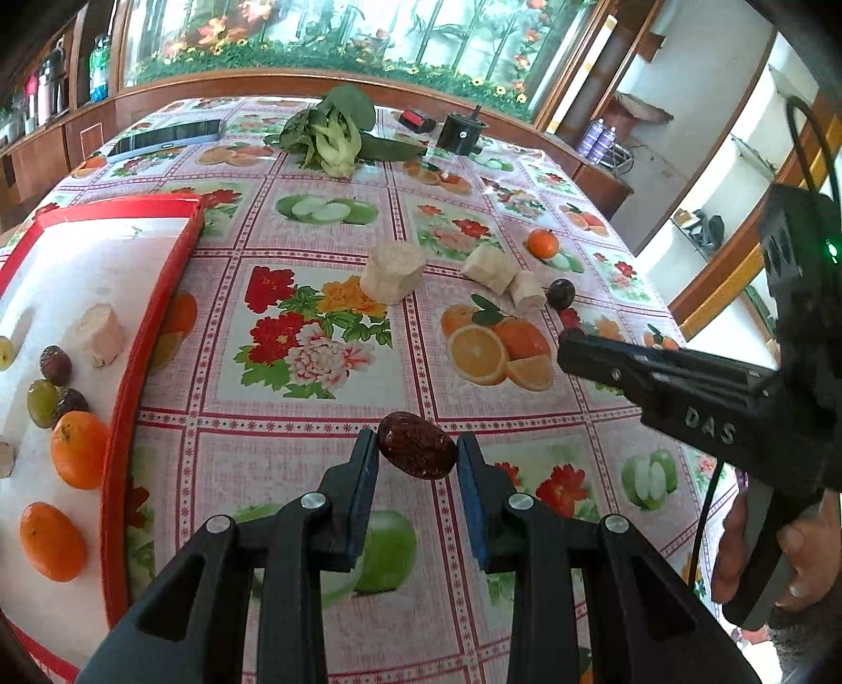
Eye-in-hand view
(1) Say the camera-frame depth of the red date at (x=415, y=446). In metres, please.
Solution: Around 0.112m.
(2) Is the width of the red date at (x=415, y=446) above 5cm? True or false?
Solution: False.
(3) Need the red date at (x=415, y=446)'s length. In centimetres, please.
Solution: Around 3.2cm.
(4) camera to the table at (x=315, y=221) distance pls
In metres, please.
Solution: Around 0.230m.
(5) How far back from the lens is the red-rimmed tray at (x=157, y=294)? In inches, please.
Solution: Around 4.8in.
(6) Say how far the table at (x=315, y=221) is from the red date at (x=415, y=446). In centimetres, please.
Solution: Around 19.7cm.
